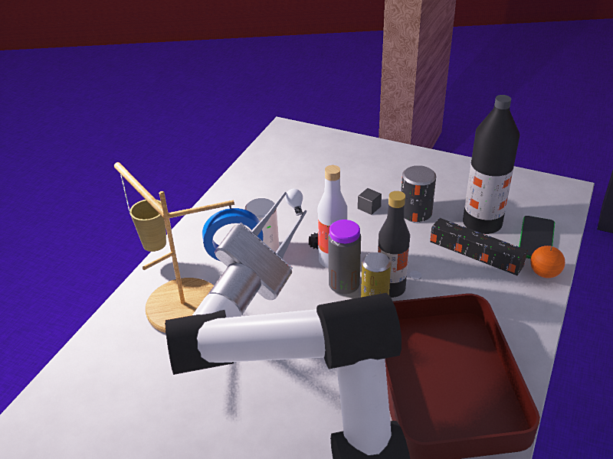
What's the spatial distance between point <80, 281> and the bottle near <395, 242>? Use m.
Around 1.76 m.

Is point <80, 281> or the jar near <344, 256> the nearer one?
The jar near <344, 256> is nearer.

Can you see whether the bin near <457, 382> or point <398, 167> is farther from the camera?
It would be point <398, 167>.

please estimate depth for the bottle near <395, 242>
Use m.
Somewhere near 1.32 m.

